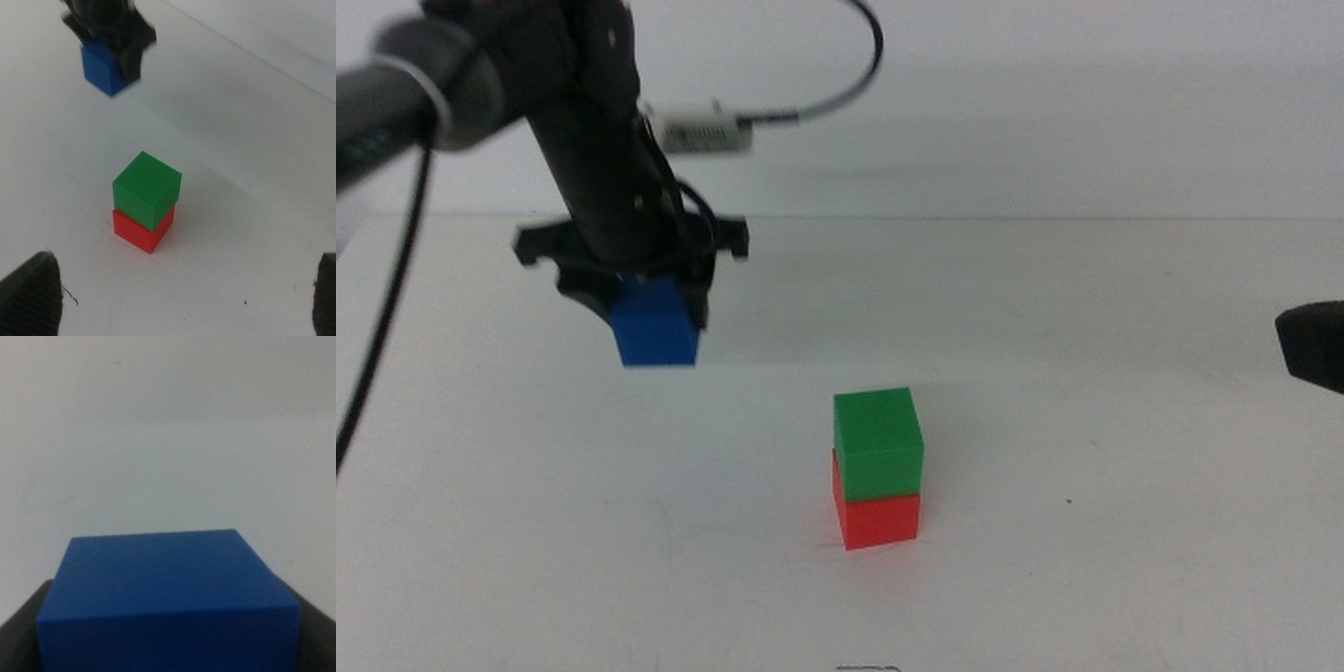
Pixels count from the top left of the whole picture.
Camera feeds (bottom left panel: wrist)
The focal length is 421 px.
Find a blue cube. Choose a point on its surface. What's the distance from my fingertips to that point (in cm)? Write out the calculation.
Where the fingertips would meet: pixel (170, 607), depth ≈ 11.9 cm
Blue cube: pixel (166, 597), depth ≈ 9.3 cm
Forward = object depth − fingertip depth = 9.3 − 11.9 = -2.6 cm
Right of the fingertips ≈ -0.2 cm
Down from the fingertips ≈ -0.8 cm
Distance = √(forward² + right² + down²) = √((-2.6)² + (-0.2)² + (-0.8)²) = 2.7 cm
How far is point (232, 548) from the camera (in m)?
0.122
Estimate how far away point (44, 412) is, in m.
0.204
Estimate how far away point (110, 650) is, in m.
0.085
